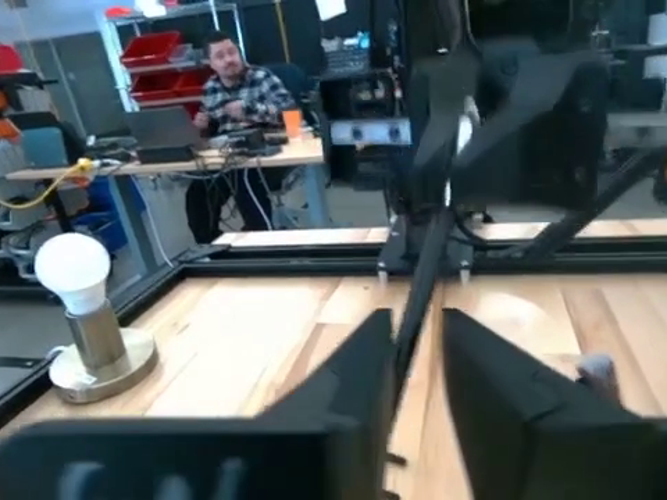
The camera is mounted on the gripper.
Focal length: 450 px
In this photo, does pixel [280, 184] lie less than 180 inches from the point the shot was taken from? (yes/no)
Yes

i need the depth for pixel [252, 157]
Approximately 77.0 inches

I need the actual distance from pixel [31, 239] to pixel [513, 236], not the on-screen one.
Approximately 114.5 inches

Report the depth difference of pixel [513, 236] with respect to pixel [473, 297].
Approximately 3.5 inches

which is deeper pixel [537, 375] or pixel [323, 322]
Pixel [323, 322]

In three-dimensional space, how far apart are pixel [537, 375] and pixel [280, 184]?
Approximately 86.7 inches

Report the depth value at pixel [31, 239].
Approximately 108.0 inches

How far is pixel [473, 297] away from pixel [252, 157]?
Approximately 62.6 inches

